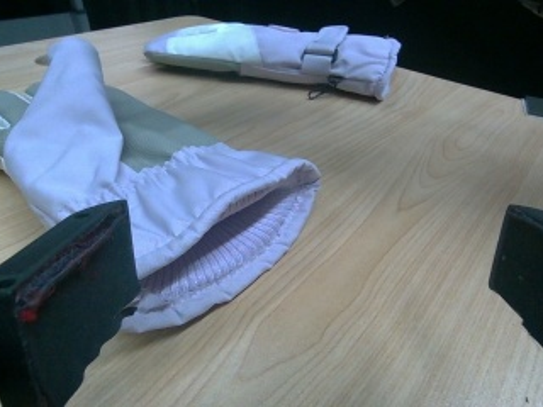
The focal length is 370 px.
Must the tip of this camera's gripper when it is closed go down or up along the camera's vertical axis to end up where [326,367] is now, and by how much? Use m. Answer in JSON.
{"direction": "down", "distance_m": 0.052}

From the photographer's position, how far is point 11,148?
0.606 feet

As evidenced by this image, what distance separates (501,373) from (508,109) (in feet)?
0.904

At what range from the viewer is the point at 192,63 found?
1.153ft

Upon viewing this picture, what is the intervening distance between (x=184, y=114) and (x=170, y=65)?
0.406 feet

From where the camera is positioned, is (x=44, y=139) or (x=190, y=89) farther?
(x=190, y=89)

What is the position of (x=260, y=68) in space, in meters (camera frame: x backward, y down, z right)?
(-0.341, -0.125, -0.010)

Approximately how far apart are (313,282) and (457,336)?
0.061m

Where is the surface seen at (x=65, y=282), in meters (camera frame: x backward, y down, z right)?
(-0.064, 0.014, -0.036)

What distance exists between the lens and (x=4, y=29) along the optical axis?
1377 mm

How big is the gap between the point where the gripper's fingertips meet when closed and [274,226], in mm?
69

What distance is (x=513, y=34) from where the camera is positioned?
35.6 centimetres

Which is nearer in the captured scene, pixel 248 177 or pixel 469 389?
pixel 469 389

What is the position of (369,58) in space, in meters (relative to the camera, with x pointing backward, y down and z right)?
(-0.327, -0.130, 0.087)

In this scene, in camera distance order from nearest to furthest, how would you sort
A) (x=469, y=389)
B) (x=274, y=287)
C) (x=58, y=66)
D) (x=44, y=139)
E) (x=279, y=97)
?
(x=469, y=389) < (x=274, y=287) < (x=44, y=139) < (x=58, y=66) < (x=279, y=97)

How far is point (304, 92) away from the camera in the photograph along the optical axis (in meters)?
0.344

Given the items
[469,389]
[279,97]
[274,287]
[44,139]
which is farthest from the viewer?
[279,97]

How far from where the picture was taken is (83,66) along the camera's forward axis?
214 mm

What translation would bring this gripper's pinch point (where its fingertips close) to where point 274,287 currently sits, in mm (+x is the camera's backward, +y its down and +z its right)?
(-48, 29, -11)

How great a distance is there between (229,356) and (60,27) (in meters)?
1.781

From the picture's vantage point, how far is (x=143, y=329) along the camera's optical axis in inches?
5.29

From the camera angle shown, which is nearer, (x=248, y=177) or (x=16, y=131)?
(x=248, y=177)

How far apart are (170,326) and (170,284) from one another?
0.016 metres

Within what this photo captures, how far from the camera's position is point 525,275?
0.256 feet

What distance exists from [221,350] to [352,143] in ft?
0.597

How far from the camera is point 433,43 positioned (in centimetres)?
41.1

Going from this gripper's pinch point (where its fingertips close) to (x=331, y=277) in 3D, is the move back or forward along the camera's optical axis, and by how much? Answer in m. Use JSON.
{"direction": "forward", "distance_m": 0.054}
